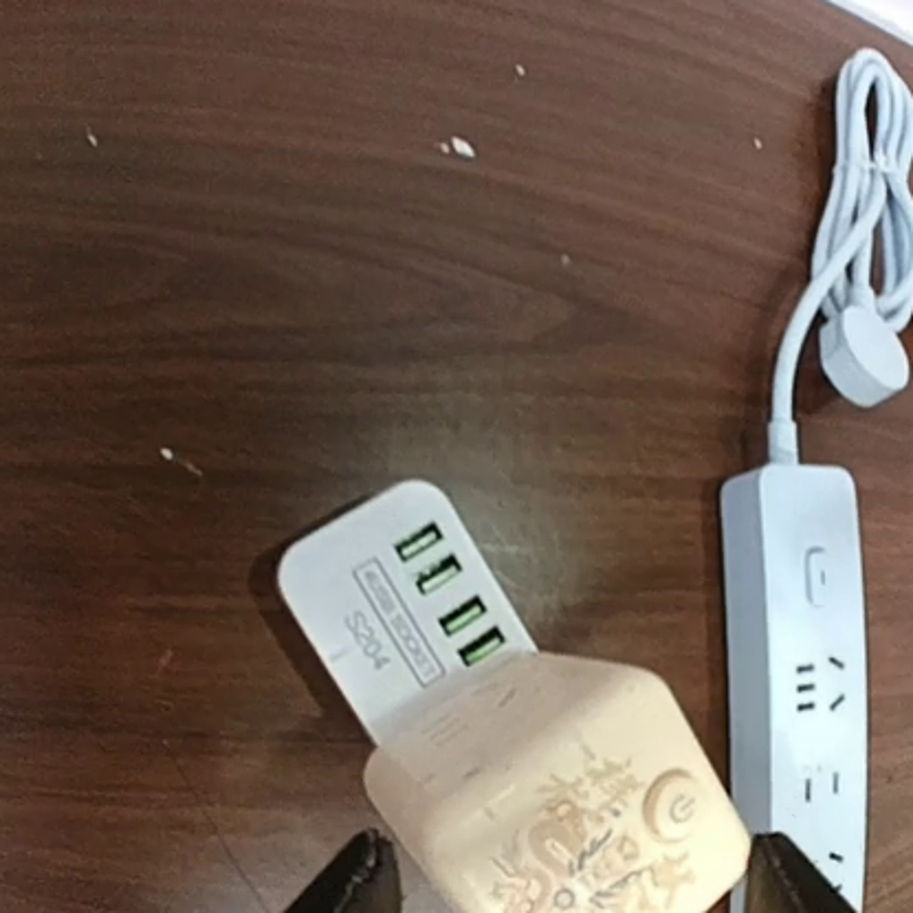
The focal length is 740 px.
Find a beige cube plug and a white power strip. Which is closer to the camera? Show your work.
Beige cube plug: pixel (553, 793), depth ≈ 12.2 cm
White power strip: pixel (397, 597), depth ≈ 17.9 cm
Compare the depths: 12.2 < 17.9
Closer: beige cube plug
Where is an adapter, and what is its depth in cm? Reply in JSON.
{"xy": [793, 562], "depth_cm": 23.2}
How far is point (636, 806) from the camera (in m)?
0.129
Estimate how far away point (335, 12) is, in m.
0.228
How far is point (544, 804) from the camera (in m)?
0.121
